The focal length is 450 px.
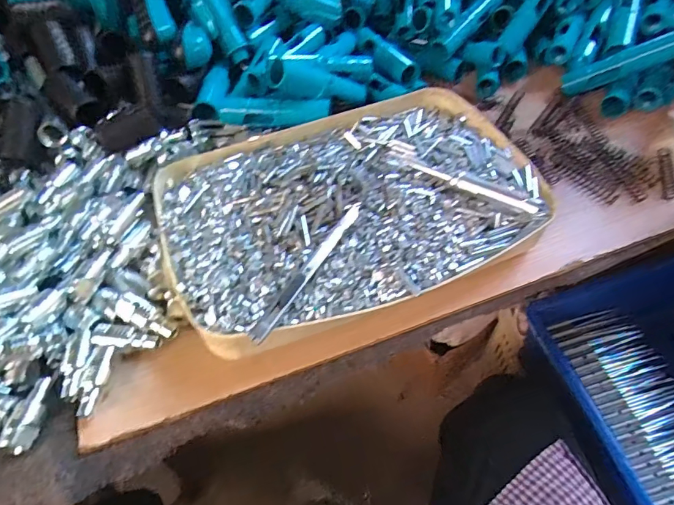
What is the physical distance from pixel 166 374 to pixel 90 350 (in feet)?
0.21

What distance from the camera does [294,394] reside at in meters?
0.36

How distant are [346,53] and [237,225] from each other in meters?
0.34

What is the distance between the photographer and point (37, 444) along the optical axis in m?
0.33

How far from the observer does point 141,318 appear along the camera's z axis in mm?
359

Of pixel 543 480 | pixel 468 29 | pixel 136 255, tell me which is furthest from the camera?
pixel 468 29

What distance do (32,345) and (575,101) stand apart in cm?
63.8

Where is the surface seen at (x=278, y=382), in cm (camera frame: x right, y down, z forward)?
(-4.6, 10.2, 35.3)

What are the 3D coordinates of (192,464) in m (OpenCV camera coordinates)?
(-0.278, 0.410, 0.865)

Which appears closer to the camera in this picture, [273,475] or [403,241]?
[403,241]

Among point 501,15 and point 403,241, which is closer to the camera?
point 403,241

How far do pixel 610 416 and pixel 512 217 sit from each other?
31.9cm

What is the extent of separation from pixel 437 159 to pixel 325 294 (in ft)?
0.64

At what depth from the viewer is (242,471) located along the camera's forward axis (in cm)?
85.3

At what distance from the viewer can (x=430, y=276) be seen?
1.161 feet

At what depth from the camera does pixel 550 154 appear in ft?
1.64

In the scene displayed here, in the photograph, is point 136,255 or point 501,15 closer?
point 136,255

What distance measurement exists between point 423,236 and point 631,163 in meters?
0.28

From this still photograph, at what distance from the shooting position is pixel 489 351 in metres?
0.86

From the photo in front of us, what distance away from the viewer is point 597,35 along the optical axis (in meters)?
0.58

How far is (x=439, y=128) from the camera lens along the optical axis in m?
0.48

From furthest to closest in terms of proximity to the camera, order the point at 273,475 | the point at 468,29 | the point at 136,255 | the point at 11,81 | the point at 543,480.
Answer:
the point at 273,475
the point at 468,29
the point at 11,81
the point at 543,480
the point at 136,255

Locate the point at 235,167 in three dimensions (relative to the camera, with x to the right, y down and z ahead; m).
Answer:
(-0.100, -0.084, 0.441)
